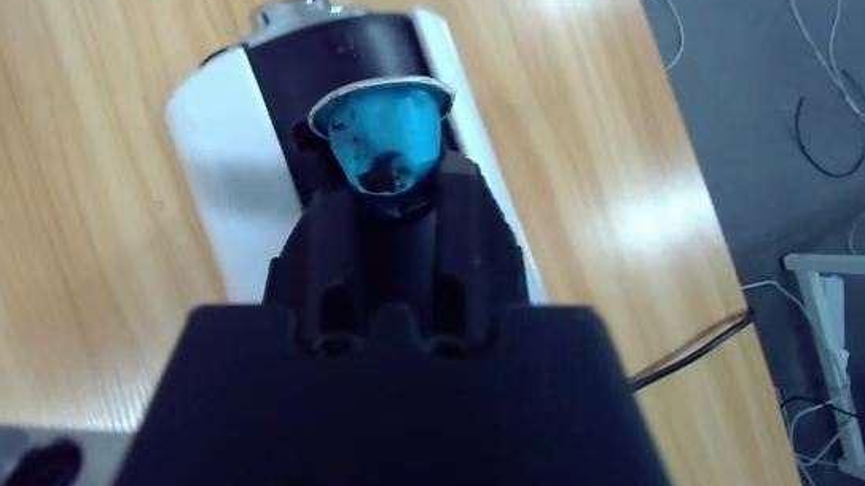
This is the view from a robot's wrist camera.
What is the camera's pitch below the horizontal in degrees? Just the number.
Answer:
68
